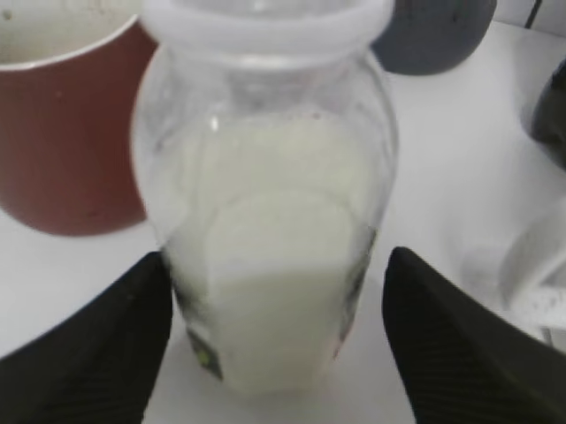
1. What vertical jog, in the gripper's own frame, puts the fingertips in line with the milk near 265,256? Answer in mm. Roughly is fine.
27 mm up
2. how much left or right till im lined up with the milk near 265,256
Answer in mm. Roughly is fine.
3 mm left
